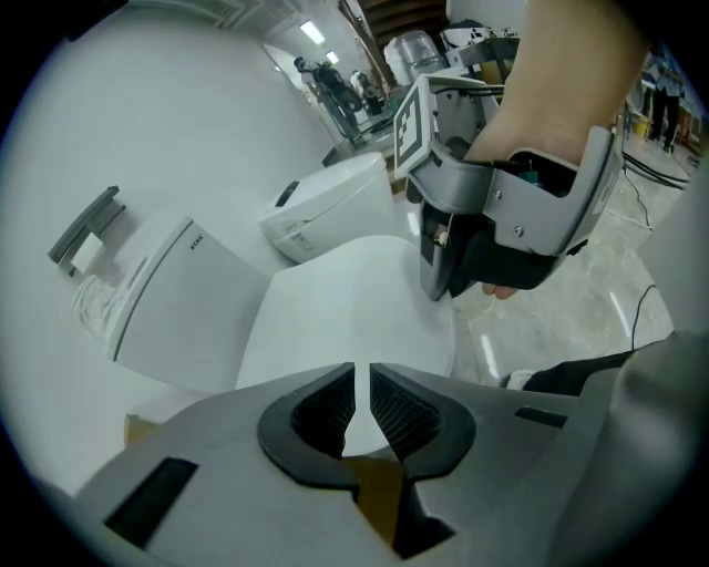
What's the spatial distance between the surface at column 259, row 282 and the surface at column 207, row 270?
14.3 centimetres
Guess how far the surface at column 514, row 296 is from the lens.
46.9 centimetres
Quick check: how far is the surface at column 209, row 285 from the surface at column 314, row 163?
164.5 centimetres
The surface at column 314, row 163: less than 200 centimetres from camera? Return a boolean.
true
